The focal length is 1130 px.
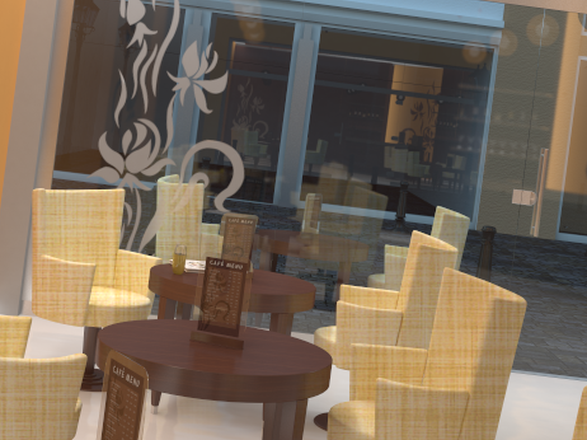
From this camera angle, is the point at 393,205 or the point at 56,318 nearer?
the point at 56,318

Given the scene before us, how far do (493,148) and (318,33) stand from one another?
56.3 inches

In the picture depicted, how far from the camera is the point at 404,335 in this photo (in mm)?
5578

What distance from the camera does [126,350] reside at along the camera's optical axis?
13.0 ft

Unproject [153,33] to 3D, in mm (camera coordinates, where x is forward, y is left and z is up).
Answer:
(7557, 949, 1257)

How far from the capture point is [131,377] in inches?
92.7

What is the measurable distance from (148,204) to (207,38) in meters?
1.19

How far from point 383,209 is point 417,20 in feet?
4.27

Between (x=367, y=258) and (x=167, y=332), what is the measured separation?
11.5ft

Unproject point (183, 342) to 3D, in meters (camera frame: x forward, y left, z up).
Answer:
(4.20, 0.40, -0.45)

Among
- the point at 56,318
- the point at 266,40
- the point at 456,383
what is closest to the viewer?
the point at 456,383

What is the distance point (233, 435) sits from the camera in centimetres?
552

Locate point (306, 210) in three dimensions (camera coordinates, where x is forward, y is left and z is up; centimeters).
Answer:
(768, -9, 7)

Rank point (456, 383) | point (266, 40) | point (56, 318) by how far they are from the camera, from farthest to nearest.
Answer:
1. point (266, 40)
2. point (56, 318)
3. point (456, 383)

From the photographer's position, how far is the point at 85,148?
762cm

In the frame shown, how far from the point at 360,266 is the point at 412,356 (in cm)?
310

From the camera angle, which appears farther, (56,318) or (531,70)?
(531,70)

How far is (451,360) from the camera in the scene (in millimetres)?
4578

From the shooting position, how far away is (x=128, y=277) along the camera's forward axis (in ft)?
21.1

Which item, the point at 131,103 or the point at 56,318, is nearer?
the point at 56,318

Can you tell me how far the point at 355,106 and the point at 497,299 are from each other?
3.82 metres

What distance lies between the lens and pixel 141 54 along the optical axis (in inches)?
298

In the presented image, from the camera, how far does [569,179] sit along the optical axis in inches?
303
